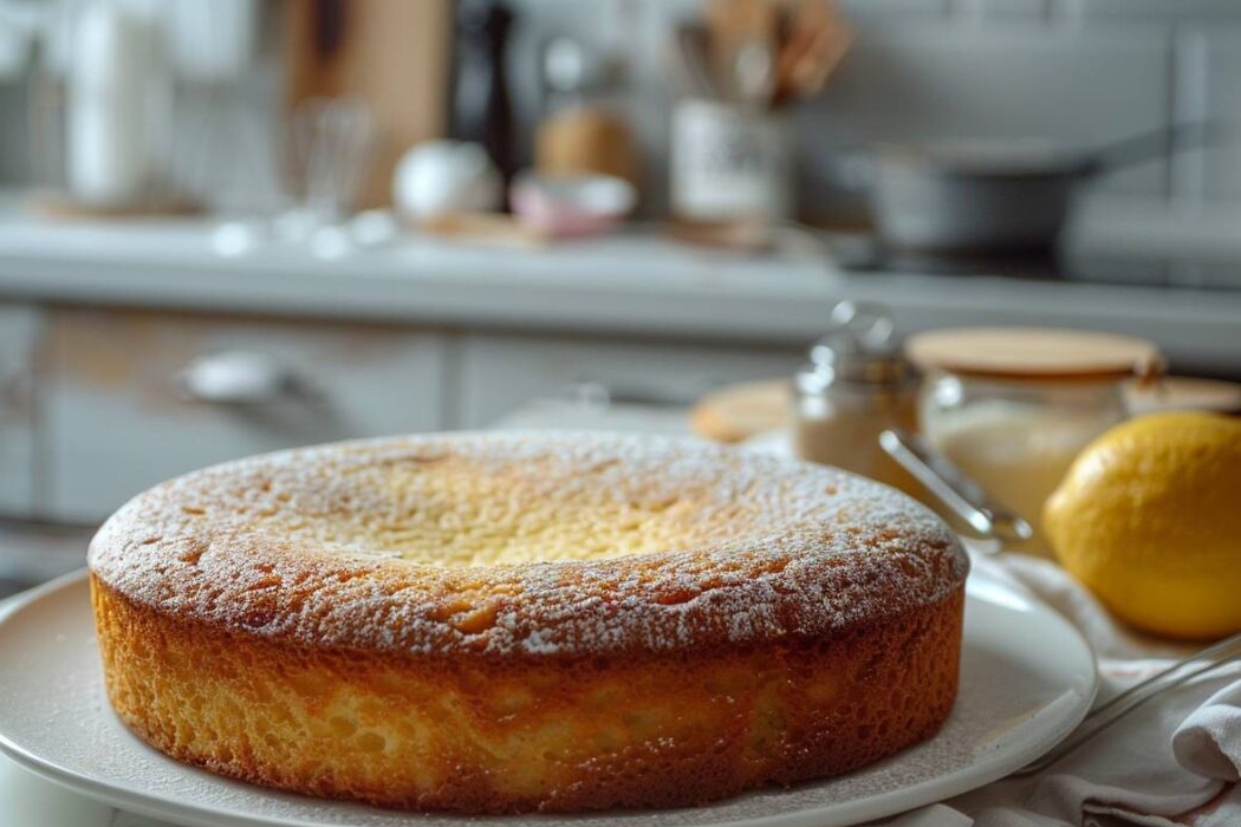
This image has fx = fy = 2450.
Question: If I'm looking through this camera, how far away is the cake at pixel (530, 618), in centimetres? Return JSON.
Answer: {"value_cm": 68.2}

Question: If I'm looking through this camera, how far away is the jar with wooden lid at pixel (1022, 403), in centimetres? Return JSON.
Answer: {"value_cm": 92.5}

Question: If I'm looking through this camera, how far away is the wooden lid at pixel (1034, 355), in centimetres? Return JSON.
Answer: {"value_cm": 95.9}

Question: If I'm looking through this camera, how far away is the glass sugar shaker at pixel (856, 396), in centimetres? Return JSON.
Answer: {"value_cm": 93.5}

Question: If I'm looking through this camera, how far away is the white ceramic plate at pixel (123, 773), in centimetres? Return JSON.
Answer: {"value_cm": 69.6}

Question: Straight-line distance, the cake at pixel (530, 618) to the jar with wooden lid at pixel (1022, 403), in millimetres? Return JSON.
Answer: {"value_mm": 313}

